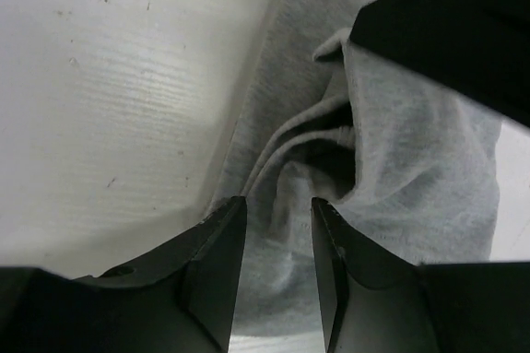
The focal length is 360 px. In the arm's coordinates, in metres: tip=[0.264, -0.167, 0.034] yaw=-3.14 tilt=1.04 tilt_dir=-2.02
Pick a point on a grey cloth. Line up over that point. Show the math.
Grey cloth: at (361, 162)
Spot straight below the gripper: (261, 203)
Offset right in the picture ≈ 0.018 m
Offset up in the picture ≈ 0.018 m
Picture right, in the arm's axes = (cos(yaw), sin(yaw)) = (cos(-3.14), sin(-3.14)) = (-1.000, -0.002)
Picture up, in the arm's axes = (-sin(yaw), cos(yaw)) = (0.002, -1.000)
Move = offset right × picture right + offset up × picture up = 0.018 × (-1.000, -0.002) + 0.018 × (0.002, -1.000) = (-0.018, -0.018) m
Target = tip + move = (0.264, -0.167) + (-0.018, -0.018) = (0.246, -0.185) m
Distance to move = √((-0.018)² + (-0.018)²) = 0.025 m
Lined up already (within 0.02 m)? 0.025 ≥ 0.02, so no
